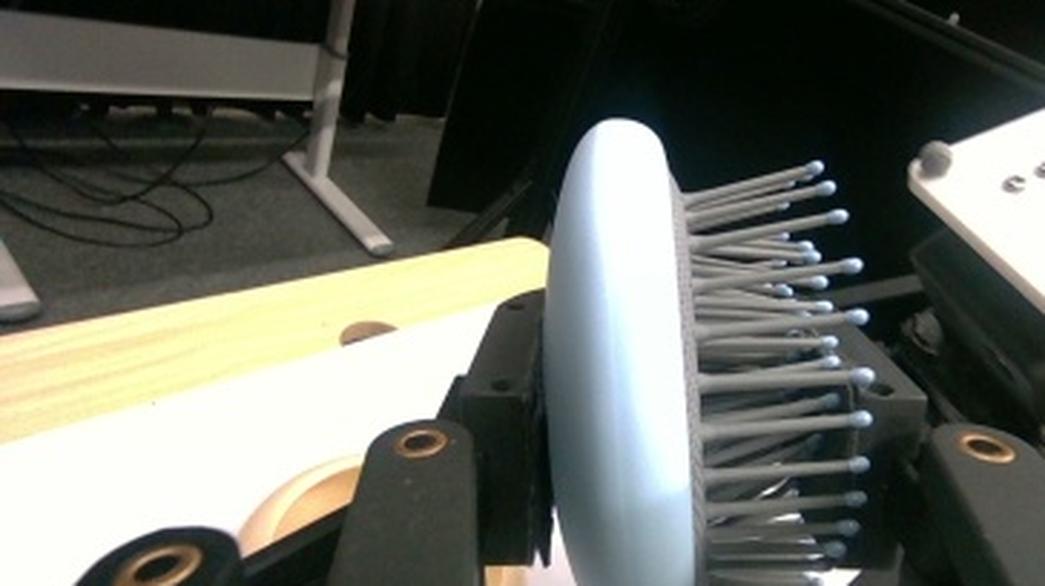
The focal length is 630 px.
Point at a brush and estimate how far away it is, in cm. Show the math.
Position in the image: (704, 386)
Edges: (546, 383), (868, 383)
Span in pixels = 868 - 546 = 322 px
Physical span: about 4.2 cm
Distance from the camera = focal length * physical span / span in pixels = 630 * 4.2 / 322 = 8.2 cm
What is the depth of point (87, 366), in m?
0.359
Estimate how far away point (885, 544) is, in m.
0.082
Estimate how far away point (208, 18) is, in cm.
143.7
